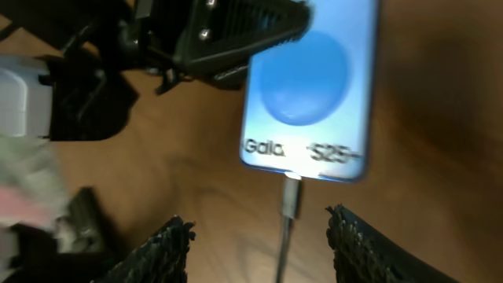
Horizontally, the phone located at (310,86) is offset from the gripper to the right.
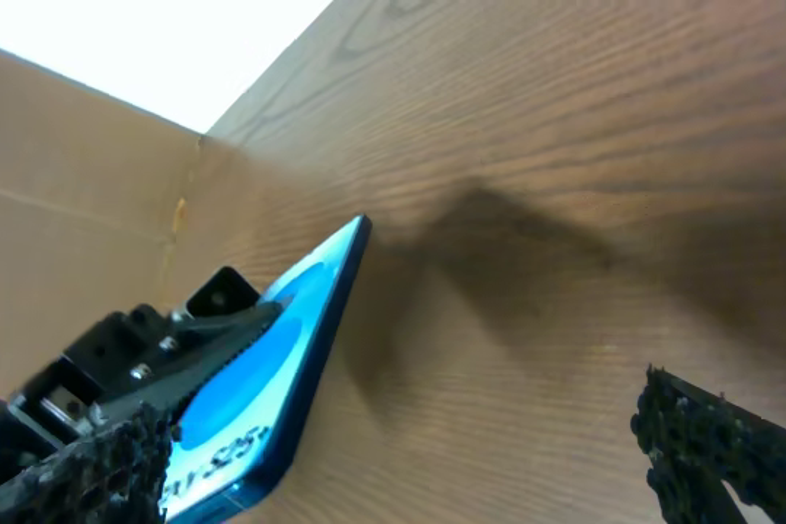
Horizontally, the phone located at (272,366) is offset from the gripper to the left.
